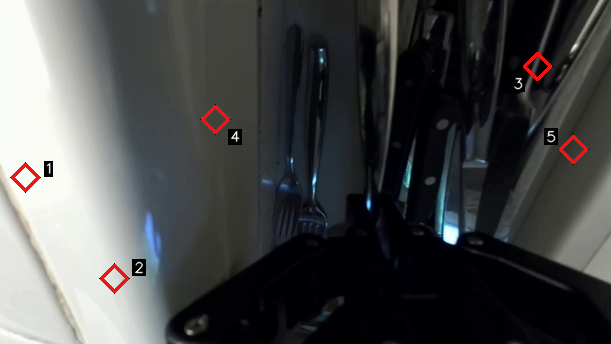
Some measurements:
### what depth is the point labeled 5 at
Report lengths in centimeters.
About 20.3 centimeters.

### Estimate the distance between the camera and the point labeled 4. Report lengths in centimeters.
About 8.1 centimeters.

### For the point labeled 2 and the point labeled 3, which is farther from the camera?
The point labeled 3.

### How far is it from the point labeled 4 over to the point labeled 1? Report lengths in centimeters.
About 4.1 centimeters.

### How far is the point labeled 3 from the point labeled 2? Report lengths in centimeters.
About 18.3 centimeters.

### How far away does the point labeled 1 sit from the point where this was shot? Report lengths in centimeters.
About 7.4 centimeters.

